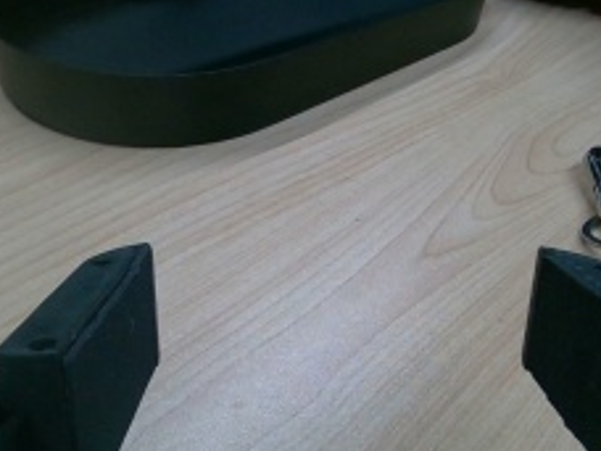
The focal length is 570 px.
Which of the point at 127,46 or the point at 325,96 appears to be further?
the point at 127,46

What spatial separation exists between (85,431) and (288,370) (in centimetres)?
9.0

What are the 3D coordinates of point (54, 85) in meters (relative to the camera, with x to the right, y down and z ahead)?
(-0.093, -0.052, 0.214)

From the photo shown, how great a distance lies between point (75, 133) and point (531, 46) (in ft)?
0.833

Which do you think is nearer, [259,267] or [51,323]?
[51,323]

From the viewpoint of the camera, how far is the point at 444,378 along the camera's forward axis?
0.516 feet

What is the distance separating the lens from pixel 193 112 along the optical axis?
0.221 metres

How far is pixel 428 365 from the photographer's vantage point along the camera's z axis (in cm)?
16.0

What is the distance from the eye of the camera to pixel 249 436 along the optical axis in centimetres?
13.9

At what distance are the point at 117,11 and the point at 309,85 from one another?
0.135m

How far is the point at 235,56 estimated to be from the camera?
291mm

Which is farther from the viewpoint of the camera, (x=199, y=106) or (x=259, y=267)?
(x=199, y=106)

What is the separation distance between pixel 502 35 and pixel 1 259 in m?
0.294

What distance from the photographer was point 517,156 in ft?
0.804

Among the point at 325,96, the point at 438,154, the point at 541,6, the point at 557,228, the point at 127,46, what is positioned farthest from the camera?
the point at 541,6

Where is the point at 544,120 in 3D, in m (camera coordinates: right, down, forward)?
(0.113, -0.049, 0.270)

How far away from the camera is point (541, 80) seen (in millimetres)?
301

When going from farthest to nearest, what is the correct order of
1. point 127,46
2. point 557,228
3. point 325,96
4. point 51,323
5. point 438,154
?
point 127,46 → point 325,96 → point 438,154 → point 557,228 → point 51,323

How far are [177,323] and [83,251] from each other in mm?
43

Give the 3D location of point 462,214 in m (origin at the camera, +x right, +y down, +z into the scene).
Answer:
(0.059, -0.004, 0.212)

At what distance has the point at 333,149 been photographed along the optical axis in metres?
0.237

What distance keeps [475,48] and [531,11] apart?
0.082m

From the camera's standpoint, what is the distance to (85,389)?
0.228 feet
